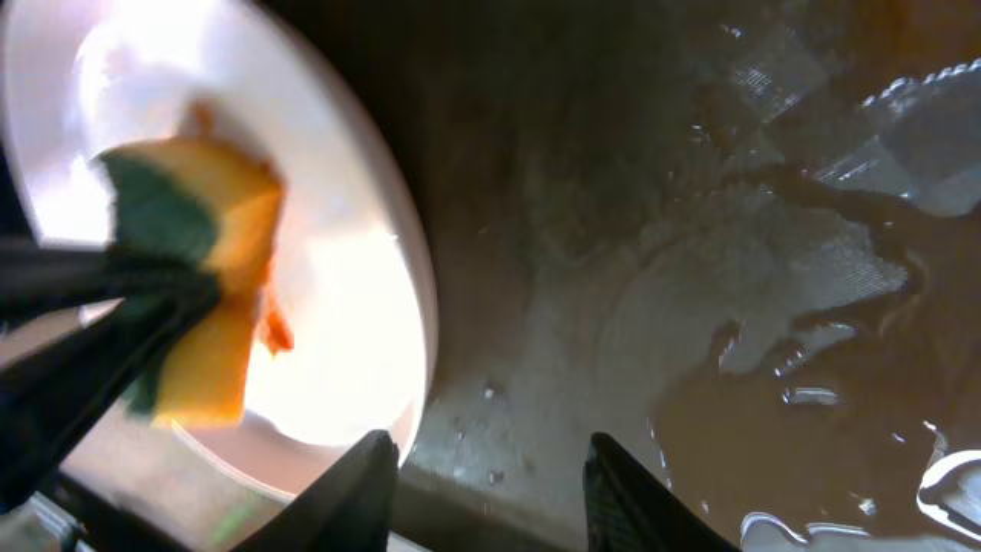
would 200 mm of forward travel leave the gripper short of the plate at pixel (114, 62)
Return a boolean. False
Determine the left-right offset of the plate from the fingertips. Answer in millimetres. 123 mm to the left
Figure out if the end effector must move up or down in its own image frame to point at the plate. Up
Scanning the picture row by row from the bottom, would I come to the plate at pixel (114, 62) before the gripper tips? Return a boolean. False
